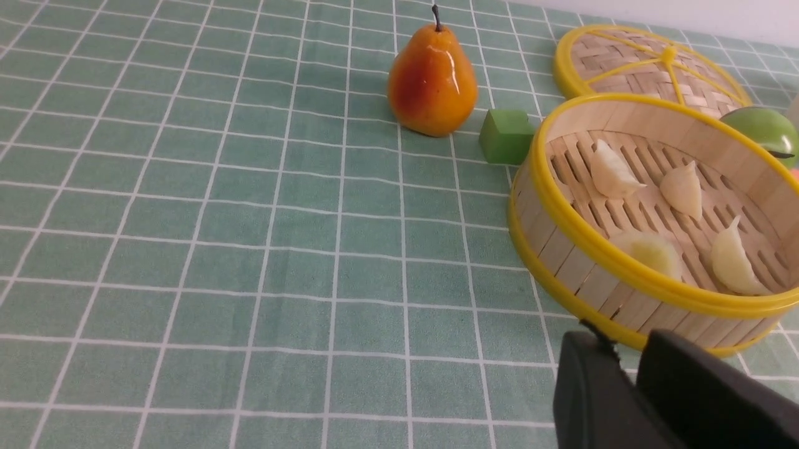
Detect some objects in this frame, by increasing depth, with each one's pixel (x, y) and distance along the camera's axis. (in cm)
1. round bamboo basket: [560, 227], 37.5 cm
2. orange pear: [432, 88], 46.3 cm
3. green block: [505, 136], 47.2 cm
4. woven basket lid: [593, 58], 61.9 cm

